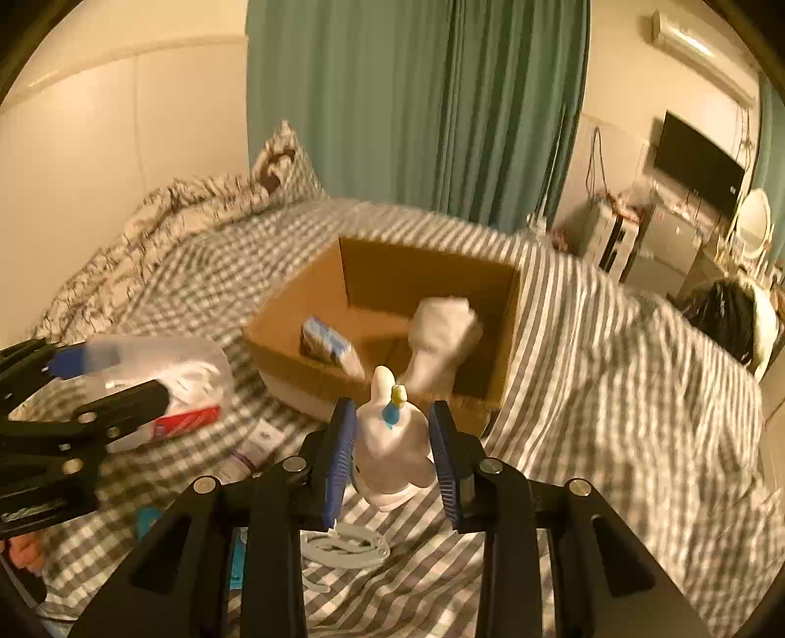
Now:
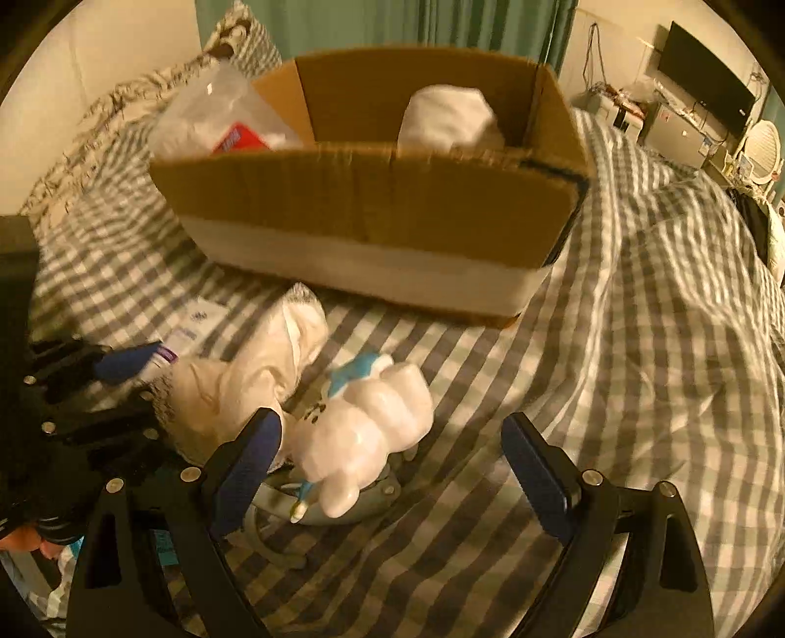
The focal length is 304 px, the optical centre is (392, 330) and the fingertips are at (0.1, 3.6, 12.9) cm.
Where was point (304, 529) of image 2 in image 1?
[331, 570]
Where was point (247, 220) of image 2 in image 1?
[314, 395]
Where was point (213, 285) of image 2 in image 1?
[271, 412]
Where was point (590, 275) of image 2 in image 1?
[526, 433]
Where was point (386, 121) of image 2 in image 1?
[402, 297]
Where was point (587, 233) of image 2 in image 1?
[535, 397]
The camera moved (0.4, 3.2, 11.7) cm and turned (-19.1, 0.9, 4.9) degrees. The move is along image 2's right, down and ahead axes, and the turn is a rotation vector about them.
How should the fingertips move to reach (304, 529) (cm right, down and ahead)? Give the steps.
Match in image 1: (331, 570)
Lens distortion: too large to triangulate
Depth ≈ 11.7 cm
Right of the camera ≈ -4.1 cm
Down from the camera ≈ 9.4 cm
From the fingertips = (right, down, depth) - fingertips = (-4.1, 9.4, 11.7) - (0.1, 3.6, 12.9) = (-4.2, 5.8, -1.2) cm
Would the fingertips close on that exact spot? no
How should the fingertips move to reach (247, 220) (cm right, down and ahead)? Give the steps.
Match in image 1: (314, 395)
Lens distortion: too large to triangulate
Depth ≈ 13.1 cm
Right of the camera ≈ -7.2 cm
Down from the camera ≈ -5.4 cm
From the fingertips = (right, down, depth) - fingertips = (-7.2, -5.4, 13.1) - (0.1, 3.6, 12.9) = (-7.3, -9.0, 0.2) cm
Would the fingertips close on that exact spot? no
